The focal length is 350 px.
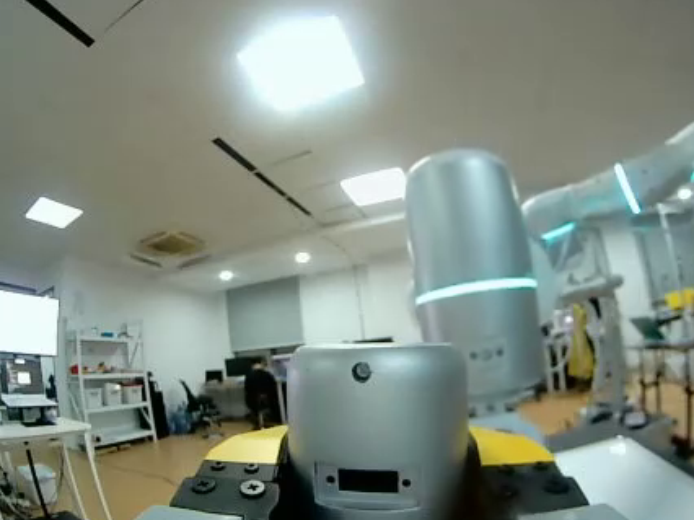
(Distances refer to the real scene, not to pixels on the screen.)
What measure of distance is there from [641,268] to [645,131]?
2.405 m

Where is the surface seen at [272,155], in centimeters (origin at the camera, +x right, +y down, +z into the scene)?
(-61.8, -85.5, 271.0)

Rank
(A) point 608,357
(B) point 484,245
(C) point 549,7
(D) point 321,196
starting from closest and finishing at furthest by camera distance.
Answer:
(B) point 484,245, (C) point 549,7, (A) point 608,357, (D) point 321,196

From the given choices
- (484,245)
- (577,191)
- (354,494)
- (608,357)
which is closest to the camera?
(354,494)

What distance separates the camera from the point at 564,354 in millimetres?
3992

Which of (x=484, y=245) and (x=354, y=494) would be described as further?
(x=484, y=245)

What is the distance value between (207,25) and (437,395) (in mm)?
1989

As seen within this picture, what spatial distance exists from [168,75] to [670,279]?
5.846m

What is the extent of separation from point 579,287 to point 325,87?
1.936 m

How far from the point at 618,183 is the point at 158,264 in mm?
5247

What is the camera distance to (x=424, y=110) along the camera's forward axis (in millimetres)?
2338

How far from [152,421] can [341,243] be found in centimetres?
369.9

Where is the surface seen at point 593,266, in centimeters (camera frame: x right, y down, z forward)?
(156.7, 1.8, 180.4)

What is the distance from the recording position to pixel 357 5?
4.734 ft

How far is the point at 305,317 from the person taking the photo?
17.249 ft

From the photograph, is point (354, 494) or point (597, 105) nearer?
point (354, 494)

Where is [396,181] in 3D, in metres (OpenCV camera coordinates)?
(0.487, -0.789, 3.388)

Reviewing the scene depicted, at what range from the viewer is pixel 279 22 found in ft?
4.894

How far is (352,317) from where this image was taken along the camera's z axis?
5.032 metres

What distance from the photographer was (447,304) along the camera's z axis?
233mm

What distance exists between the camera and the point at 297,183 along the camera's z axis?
319.9 centimetres

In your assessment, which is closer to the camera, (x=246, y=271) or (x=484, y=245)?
(x=484, y=245)

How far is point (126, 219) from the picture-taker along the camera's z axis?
315.9 cm
